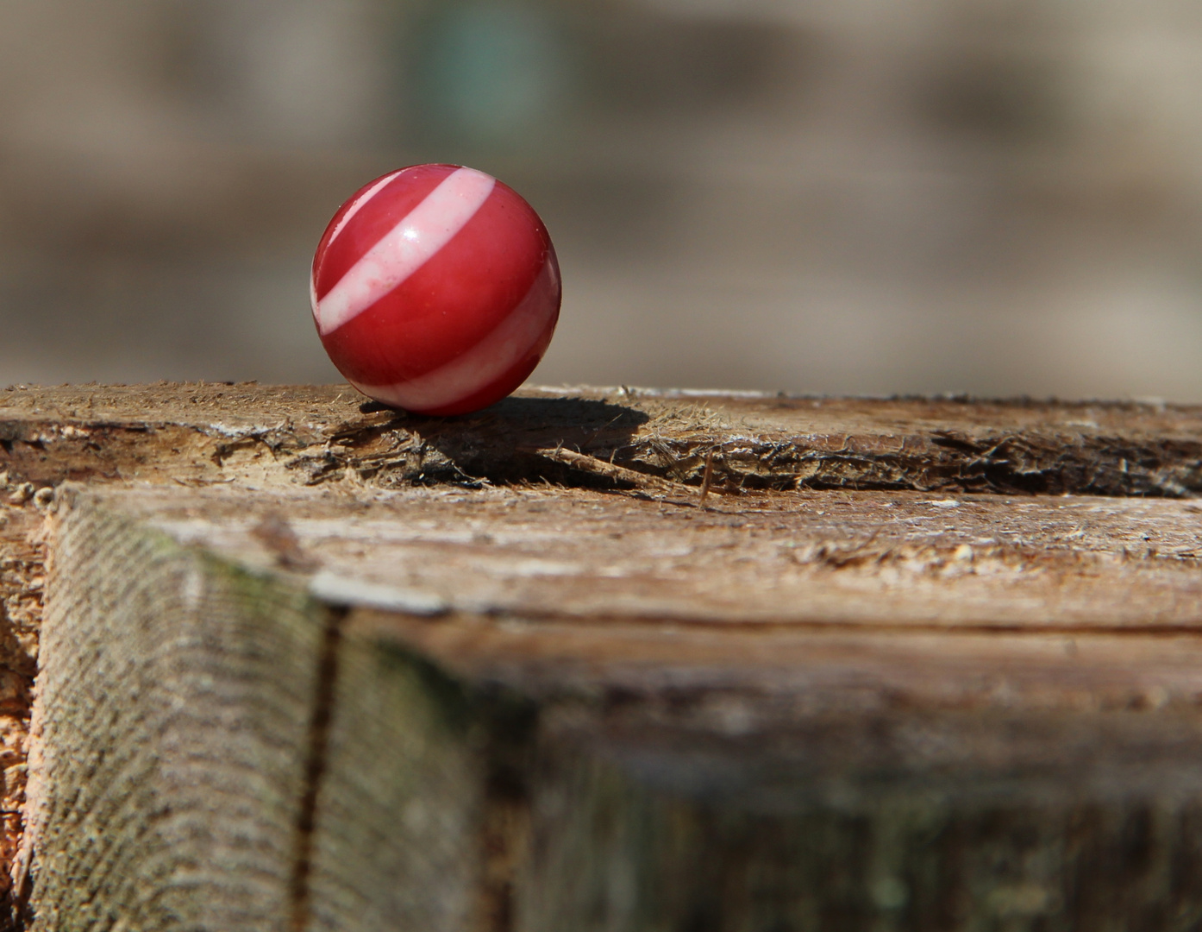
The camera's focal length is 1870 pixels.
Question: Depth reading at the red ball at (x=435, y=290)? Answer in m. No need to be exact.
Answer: about 0.12 metres

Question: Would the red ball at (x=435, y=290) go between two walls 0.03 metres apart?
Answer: yes

